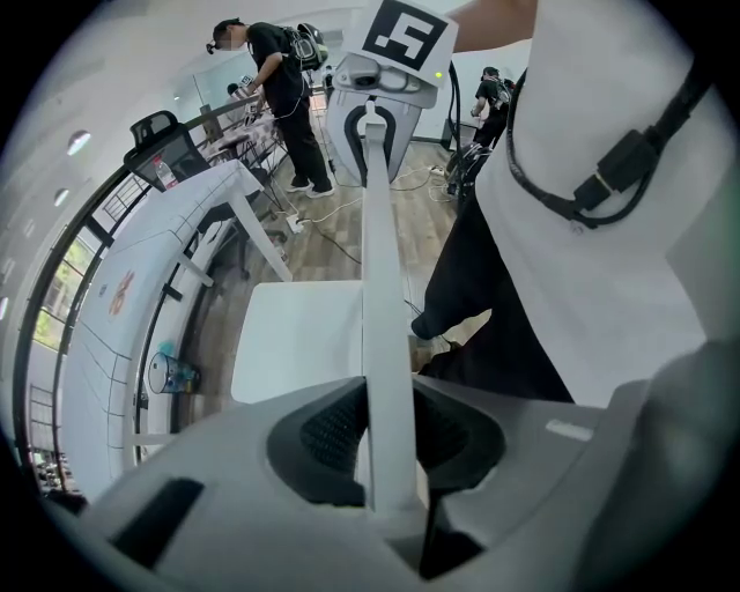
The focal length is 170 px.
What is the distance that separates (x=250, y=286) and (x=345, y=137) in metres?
1.242

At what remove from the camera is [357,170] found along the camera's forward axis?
0.594ft

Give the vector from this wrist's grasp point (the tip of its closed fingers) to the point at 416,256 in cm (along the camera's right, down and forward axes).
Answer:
(29.5, -32.2, 108.1)

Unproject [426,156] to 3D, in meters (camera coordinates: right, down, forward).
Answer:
(0.769, -2.025, 2.119)

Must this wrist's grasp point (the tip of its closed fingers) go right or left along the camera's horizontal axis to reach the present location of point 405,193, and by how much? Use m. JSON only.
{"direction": "right", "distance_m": 0.304}

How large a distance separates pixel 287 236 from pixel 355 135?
134.2cm

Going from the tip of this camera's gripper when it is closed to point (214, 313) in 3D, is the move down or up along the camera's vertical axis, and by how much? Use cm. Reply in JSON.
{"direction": "down", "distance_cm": 8.3}

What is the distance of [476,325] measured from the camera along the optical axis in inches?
37.37

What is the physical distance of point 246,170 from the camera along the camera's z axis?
490 mm

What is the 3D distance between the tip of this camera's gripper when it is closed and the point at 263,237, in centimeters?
89.3

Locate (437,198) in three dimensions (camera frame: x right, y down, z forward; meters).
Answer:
(0.634, -0.955, 1.551)

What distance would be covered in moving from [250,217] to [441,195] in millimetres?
1681

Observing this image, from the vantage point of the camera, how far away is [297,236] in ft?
4.220

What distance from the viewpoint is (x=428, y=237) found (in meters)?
1.280

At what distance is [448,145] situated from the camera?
2282 millimetres

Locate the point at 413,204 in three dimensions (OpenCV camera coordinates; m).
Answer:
(0.367, -0.835, 1.489)

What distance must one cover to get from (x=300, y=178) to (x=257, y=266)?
1.033m

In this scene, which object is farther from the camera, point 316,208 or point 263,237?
point 316,208

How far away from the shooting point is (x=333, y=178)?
1.701m

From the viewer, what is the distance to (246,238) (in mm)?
1147

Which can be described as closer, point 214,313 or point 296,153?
point 214,313

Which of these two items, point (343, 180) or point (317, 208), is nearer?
point (317, 208)

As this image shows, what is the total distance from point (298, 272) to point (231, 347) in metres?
0.646

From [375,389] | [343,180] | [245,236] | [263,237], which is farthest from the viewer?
[343,180]

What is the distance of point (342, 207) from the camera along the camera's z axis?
57.12 inches

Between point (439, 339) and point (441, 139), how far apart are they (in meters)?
3.452

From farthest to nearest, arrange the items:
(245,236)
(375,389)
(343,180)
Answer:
(343,180) > (245,236) > (375,389)
